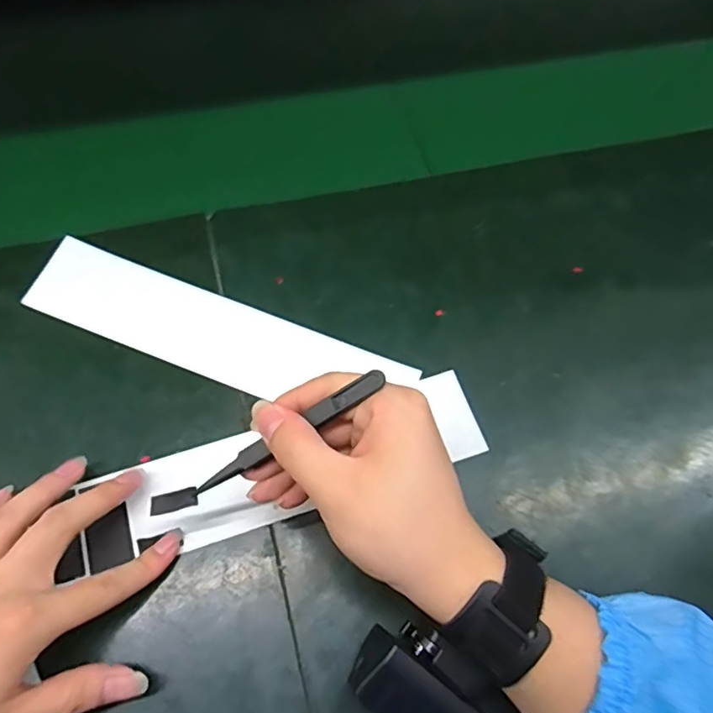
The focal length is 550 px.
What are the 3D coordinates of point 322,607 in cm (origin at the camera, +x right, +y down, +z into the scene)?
(-1.9, 13.6, 29.9)

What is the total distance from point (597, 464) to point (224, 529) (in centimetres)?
22.9

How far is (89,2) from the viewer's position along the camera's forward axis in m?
0.56

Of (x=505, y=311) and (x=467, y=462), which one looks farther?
(x=505, y=311)

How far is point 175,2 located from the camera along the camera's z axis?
568 millimetres

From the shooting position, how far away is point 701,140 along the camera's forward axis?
0.47 meters

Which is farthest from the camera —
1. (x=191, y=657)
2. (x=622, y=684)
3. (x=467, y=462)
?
(x=467, y=462)

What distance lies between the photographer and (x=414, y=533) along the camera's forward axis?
0.765 ft

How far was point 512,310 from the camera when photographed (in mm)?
386

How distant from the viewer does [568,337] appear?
378 mm

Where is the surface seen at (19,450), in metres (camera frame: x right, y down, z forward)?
(-0.199, 0.056, 0.325)

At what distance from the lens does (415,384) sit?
358 mm

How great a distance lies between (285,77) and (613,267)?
38.0 centimetres

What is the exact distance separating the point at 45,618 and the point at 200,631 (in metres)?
0.08

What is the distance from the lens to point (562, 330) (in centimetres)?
38.0

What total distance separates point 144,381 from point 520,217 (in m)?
0.30

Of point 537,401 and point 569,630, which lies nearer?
point 569,630

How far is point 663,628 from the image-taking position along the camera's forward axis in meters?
0.24

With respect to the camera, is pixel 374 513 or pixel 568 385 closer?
pixel 374 513

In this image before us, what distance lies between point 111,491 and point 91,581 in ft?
0.15

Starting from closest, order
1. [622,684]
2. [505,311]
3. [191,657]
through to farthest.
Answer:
[622,684] → [191,657] → [505,311]

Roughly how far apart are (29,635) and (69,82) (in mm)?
495

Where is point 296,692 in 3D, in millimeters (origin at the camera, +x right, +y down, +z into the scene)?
(-31, 171, 280)
